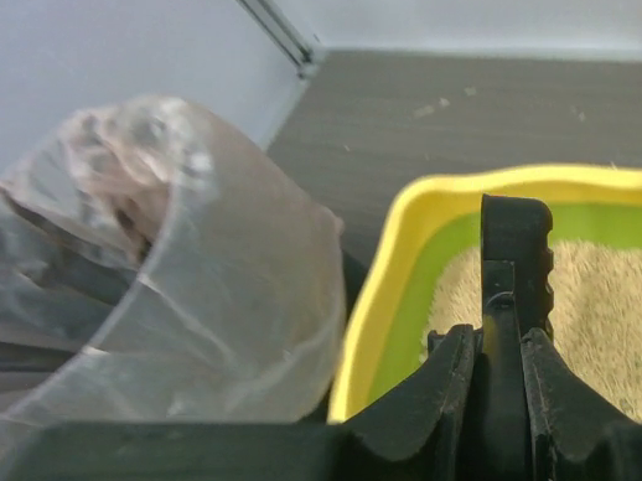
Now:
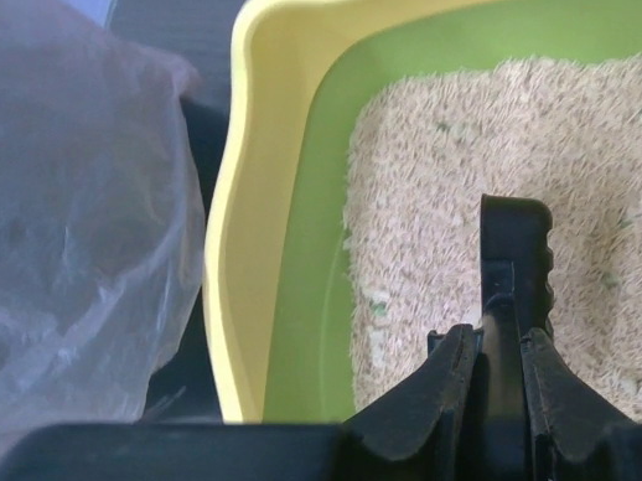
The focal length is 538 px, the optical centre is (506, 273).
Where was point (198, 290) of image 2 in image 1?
[335, 366]
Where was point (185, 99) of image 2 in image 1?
[341, 239]
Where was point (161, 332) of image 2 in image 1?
[310, 390]
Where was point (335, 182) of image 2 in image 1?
[422, 310]
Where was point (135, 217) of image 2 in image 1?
[312, 308]
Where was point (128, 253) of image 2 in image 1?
[305, 331]
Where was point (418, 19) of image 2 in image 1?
hidden
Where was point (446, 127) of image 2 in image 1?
hidden
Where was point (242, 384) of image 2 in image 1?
hidden
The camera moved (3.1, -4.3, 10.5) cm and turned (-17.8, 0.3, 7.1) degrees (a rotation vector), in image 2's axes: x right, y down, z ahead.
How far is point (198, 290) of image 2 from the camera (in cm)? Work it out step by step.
Same point in image 1: (335, 366)
Lens distortion: small
Corrected for the turn = (335, 366) rotated by (17.8, -0.3, -7.1) degrees = (336, 218)
Disparity in x = 336 − 198 = 138 px
Pixels from centre = 336 − 506 = -170 px
Depth = (focal length × move right − pixels from centre × move ahead) / disparity = (538 × 3.1 − (-170) × 10.5) / 138 = (1667.8 − (-1785)) / 138 = 3452.8 / 138 = 25.0 cm
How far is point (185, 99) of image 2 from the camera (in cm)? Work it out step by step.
Same point in image 1: (341, 239)
Lens distortion: small
Corrected for the turn = (341, 239) rotated by (17.8, -0.3, -7.1) degrees = (313, 85)
Disparity in x = 313 − 185 = 128 px
Pixels from centre = 313 − 506 = -193 px
Depth = (focal length × move right − pixels from centre × move ahead) / disparity = (538 × 3.1 − (-193) × 10.5) / 128 = (1667.8 − (-2026.5)) / 128 = 3694.3 / 128 = 28.9 cm
